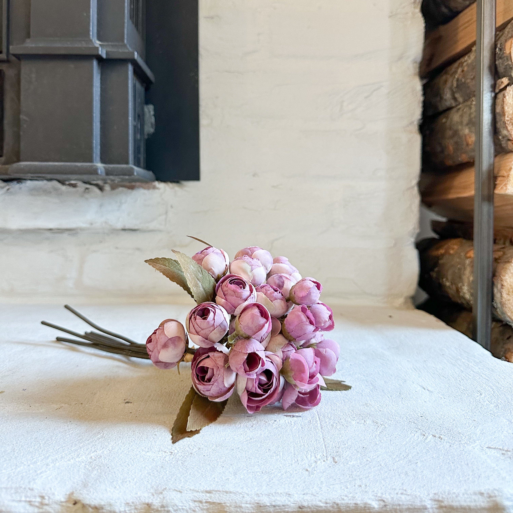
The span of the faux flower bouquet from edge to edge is 137 millimetres.
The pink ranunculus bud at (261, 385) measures 37 millimetres across.
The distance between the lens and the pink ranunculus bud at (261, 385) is 487 millimetres.
